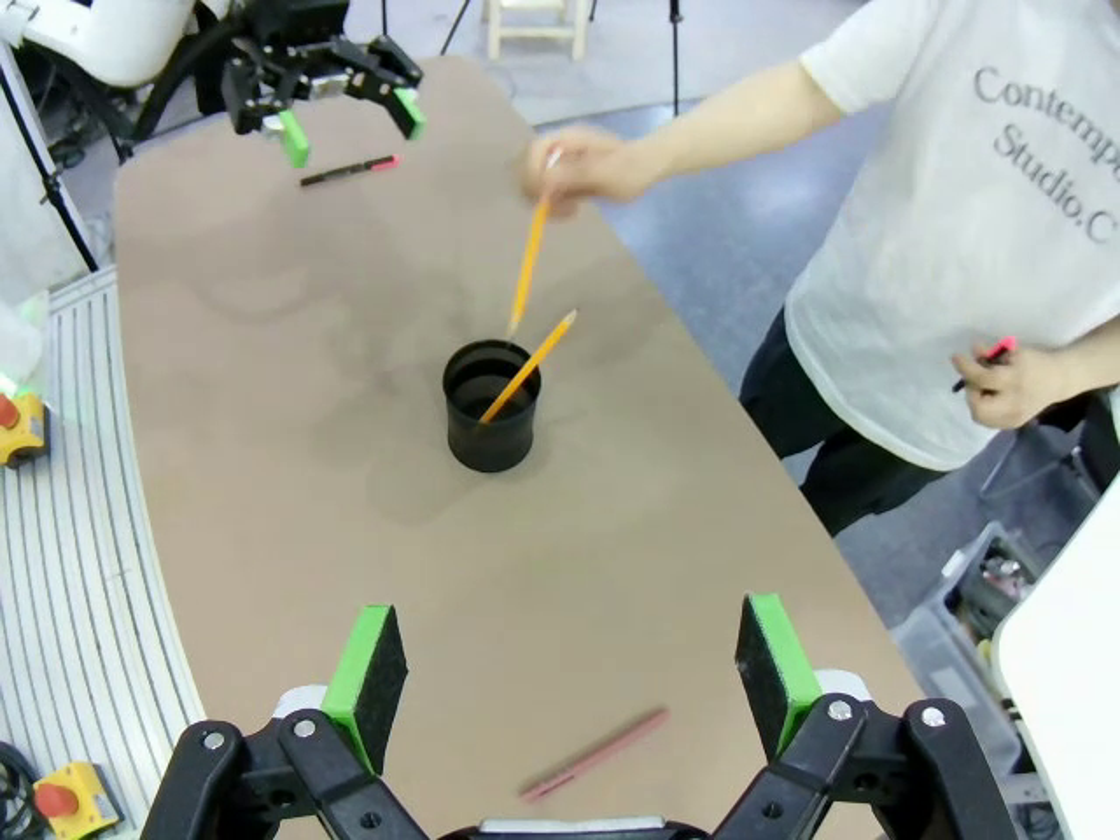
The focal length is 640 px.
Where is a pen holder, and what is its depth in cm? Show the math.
Location: (476, 375)
Endpoints: (492, 340), (492, 471)
Size in pixels = 471 - 340 = 131 px
True size ≈ 12.0 cm
Depth = focal length × true size / size in pixels = 640 × 12.0 / 131 = 58.6 cm
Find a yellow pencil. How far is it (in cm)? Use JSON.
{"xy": [531, 366], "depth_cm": 51.2}
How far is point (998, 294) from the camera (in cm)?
49.8
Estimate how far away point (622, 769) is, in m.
0.48
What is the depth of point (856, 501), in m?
0.90
